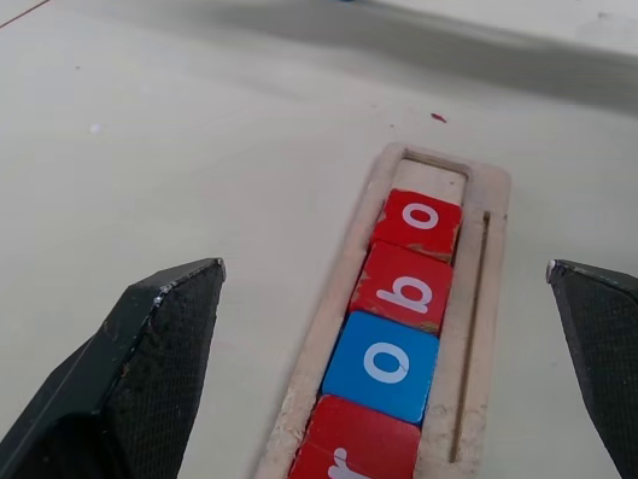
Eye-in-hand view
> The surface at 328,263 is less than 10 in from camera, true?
yes
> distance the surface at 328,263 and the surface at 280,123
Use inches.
It's about 3 in.
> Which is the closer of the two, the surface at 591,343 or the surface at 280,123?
That's the surface at 591,343.
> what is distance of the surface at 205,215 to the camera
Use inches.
Its depth is about 8 in.
